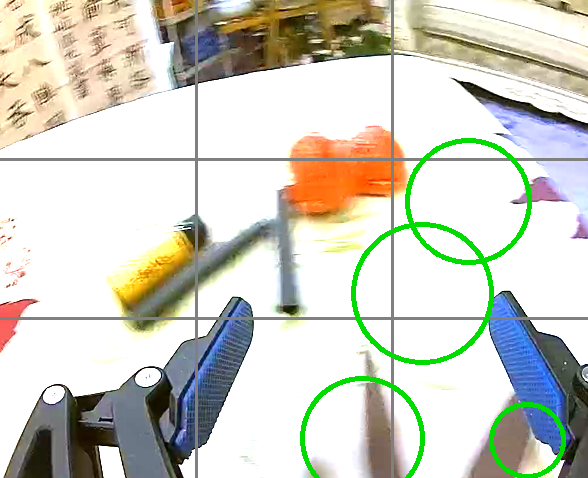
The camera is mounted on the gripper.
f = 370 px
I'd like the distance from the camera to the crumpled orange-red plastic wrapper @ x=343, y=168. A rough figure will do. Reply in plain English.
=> Roughly 20 cm.
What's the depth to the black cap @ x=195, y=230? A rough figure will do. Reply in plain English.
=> The camera is 20 cm from the black cap @ x=195, y=230.
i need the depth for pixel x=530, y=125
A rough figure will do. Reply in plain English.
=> 124 cm, roughly.
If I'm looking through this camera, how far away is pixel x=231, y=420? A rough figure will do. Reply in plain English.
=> 14 cm or so.
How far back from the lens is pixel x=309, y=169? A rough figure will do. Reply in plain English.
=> I'd estimate 19 cm.
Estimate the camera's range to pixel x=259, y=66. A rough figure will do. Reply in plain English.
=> I'd say 158 cm.
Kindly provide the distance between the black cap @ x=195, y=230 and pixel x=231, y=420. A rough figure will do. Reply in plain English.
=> About 10 cm apart.
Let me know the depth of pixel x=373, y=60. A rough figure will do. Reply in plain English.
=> About 37 cm from the camera.
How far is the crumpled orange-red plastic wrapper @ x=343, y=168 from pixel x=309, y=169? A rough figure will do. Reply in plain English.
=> Around 2 cm.
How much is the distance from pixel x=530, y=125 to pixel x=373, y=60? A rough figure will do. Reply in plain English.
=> 127 cm
